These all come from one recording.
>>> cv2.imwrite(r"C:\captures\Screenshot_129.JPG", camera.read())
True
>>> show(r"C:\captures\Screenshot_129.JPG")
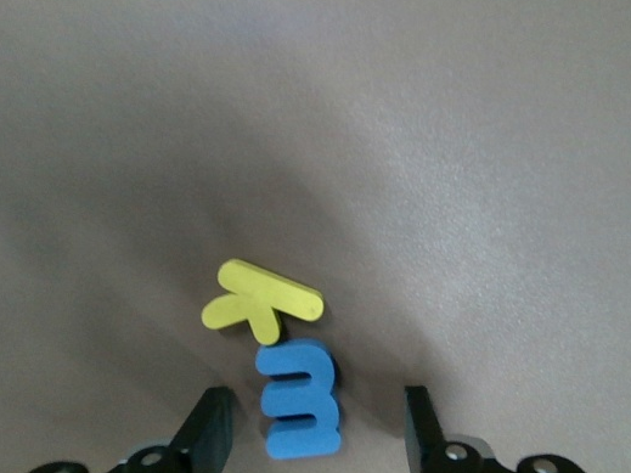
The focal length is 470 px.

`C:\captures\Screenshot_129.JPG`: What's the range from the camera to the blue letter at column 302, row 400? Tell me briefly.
It's roughly 5.7 inches from the lens.
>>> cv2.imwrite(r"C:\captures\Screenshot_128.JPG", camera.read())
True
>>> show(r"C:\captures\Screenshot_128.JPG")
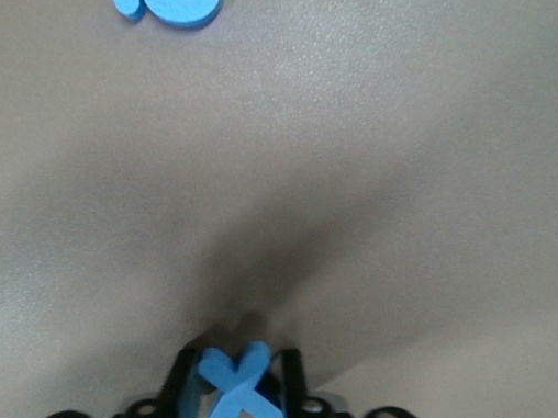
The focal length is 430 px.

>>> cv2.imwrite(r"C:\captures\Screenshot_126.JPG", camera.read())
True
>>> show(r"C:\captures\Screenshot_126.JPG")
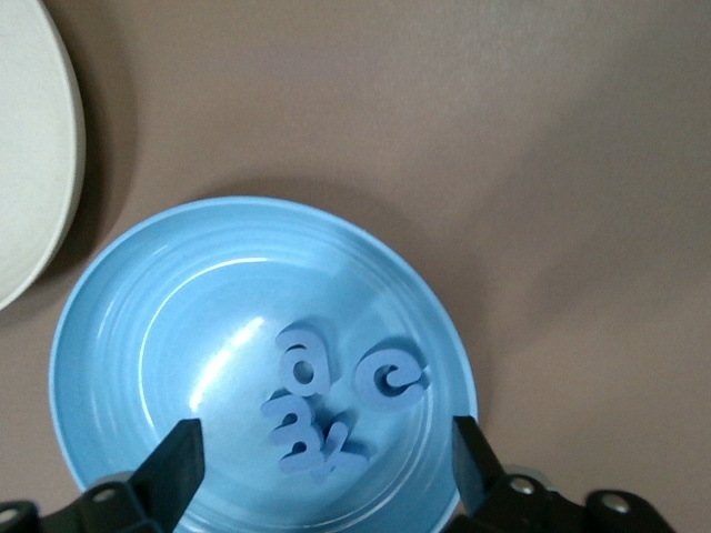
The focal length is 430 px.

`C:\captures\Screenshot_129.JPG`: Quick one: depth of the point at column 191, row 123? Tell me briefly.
Estimated at 5.8 inches.
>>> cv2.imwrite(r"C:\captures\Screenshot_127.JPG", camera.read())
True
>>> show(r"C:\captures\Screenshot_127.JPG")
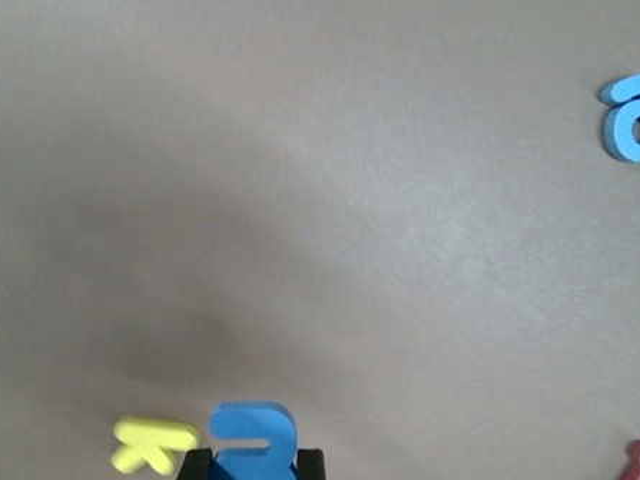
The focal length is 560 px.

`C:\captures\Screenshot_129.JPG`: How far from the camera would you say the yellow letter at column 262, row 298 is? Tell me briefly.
Approximately 5.6 inches.
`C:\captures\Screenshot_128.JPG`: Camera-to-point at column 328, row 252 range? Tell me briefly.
Close to 5.6 inches.
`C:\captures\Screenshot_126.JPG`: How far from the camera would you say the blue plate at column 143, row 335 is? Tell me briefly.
The depth is 8.4 inches.
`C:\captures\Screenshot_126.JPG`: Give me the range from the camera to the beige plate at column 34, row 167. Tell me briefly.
Close to 8.4 inches.
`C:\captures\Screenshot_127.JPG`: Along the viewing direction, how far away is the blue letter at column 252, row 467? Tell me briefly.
I'd estimate 5.6 inches.
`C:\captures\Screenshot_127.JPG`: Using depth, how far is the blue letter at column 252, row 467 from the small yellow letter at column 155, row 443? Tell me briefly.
My estimate is 3.7 inches.
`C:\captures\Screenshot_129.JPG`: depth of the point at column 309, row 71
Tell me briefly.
Estimated at 5.7 inches.
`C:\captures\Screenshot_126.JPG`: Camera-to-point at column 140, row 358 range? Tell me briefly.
About 8.5 inches.
